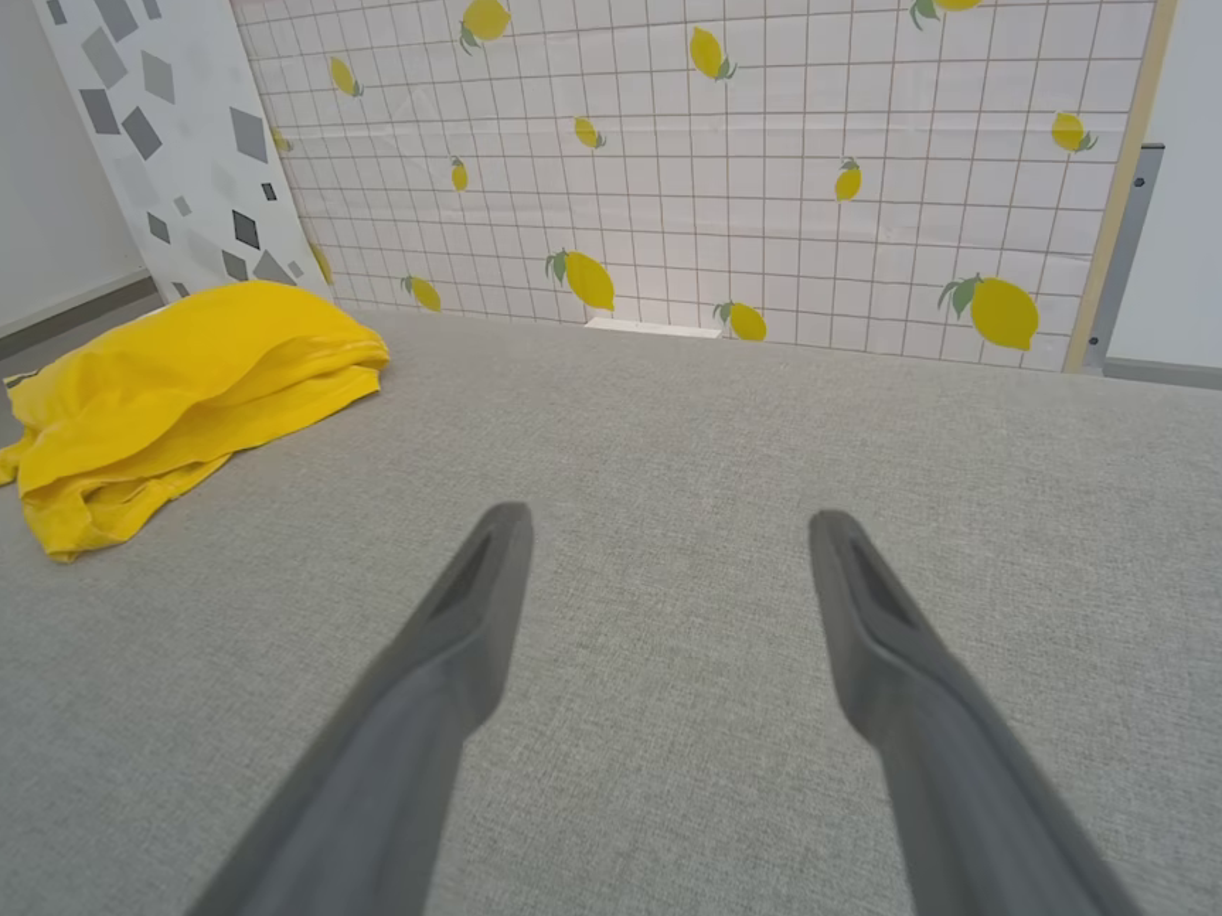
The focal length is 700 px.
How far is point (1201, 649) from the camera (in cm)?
23.5
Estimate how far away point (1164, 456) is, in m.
0.329
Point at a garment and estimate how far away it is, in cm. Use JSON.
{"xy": [176, 392], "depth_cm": 39.6}
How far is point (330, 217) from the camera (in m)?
1.194
